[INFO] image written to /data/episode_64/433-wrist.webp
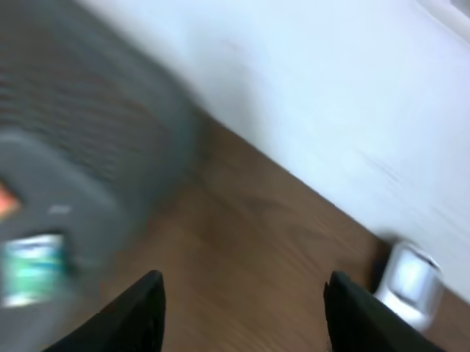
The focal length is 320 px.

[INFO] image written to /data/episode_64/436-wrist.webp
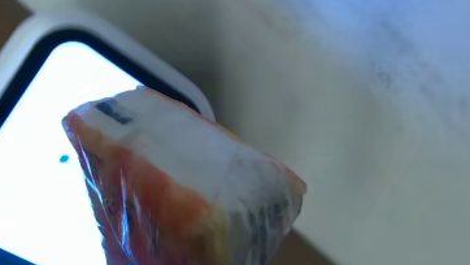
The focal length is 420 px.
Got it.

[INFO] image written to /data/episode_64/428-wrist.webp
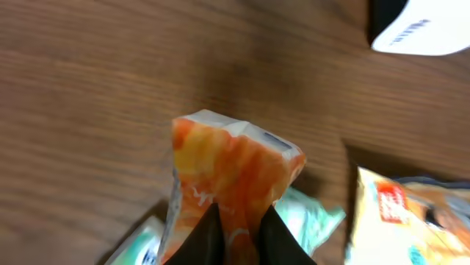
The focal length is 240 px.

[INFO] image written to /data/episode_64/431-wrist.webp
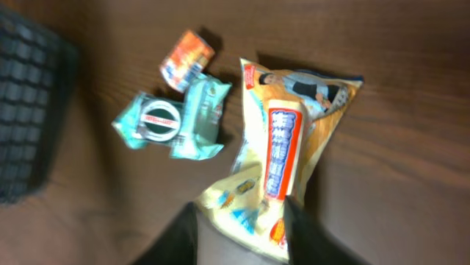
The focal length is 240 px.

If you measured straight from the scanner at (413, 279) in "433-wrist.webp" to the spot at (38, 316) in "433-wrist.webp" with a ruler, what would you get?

roughly 54.9 cm

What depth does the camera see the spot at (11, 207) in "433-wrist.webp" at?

Depth: 40.4 cm.

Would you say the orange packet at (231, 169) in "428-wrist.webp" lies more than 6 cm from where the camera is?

yep

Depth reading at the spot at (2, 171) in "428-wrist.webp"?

18.0 cm.

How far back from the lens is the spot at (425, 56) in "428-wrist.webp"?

It's 22.6 cm away.

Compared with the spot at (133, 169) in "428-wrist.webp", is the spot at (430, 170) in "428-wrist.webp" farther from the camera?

yep

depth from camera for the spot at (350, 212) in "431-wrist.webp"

Its depth is about 24.8 cm.

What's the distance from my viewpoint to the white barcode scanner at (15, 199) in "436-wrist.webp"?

The depth is 13.1 cm.

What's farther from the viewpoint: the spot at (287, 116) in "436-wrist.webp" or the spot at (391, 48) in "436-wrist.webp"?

Probably the spot at (287, 116) in "436-wrist.webp".

